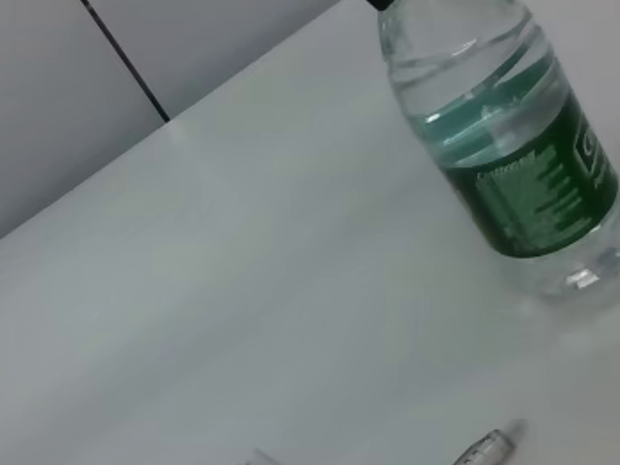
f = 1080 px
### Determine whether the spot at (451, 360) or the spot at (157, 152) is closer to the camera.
spot at (451, 360)

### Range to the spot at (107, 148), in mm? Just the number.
846

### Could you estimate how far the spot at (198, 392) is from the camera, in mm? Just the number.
546

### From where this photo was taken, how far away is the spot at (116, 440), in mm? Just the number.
549

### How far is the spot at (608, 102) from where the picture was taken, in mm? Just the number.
568

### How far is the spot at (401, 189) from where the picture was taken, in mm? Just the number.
600

